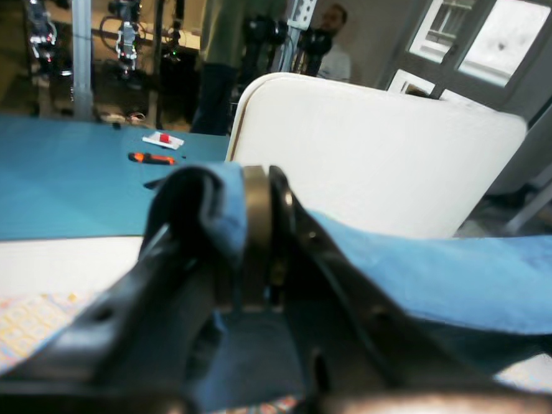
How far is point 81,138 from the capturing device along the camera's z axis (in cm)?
110.9

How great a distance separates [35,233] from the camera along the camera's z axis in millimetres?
718

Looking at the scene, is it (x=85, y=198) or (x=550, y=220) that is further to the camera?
(x=550, y=220)

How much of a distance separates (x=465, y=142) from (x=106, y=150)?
1033 mm

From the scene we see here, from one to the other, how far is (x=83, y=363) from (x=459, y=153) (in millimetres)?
919

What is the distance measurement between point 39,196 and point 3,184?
0.109 meters

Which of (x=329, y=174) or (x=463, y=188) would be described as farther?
(x=463, y=188)

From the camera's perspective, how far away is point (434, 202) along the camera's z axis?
90.3 centimetres

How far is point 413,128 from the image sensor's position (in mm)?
714

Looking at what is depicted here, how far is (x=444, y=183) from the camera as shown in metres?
0.869

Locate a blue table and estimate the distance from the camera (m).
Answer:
(3, 174), 0.856 m

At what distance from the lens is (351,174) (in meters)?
0.706

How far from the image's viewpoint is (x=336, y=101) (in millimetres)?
595

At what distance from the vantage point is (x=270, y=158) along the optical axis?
593mm

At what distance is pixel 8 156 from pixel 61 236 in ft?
1.343

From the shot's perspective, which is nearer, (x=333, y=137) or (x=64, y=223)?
(x=333, y=137)

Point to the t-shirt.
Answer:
(469,281)

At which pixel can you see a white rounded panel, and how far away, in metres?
(376, 155), 0.707 metres

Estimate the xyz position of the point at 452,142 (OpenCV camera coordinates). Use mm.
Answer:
(398, -145, 795)

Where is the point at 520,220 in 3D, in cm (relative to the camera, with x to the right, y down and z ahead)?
(99.5, 5.4, 144.6)
